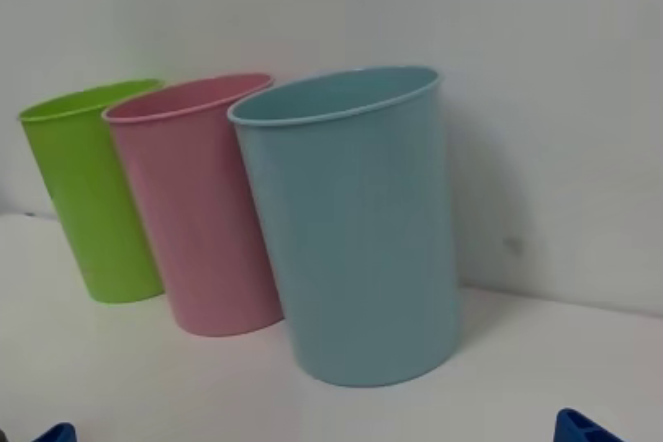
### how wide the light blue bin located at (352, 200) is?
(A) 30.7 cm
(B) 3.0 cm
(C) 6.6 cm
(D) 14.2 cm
(D) 14.2 cm

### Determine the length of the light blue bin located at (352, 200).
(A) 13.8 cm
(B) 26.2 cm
(B) 26.2 cm

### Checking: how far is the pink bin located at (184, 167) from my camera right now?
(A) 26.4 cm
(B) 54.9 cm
(B) 54.9 cm

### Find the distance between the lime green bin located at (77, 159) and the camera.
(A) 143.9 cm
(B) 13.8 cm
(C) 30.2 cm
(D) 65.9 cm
(D) 65.9 cm

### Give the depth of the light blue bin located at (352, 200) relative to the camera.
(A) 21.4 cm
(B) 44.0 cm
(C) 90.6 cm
(B) 44.0 cm

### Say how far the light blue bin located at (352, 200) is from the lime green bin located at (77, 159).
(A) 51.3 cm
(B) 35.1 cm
(B) 35.1 cm

